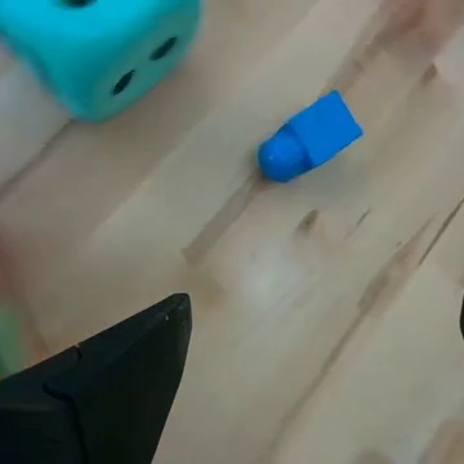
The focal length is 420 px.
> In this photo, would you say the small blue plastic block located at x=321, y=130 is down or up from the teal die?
down
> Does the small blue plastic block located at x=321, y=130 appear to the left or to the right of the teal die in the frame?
right
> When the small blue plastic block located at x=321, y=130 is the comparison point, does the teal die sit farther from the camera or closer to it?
closer
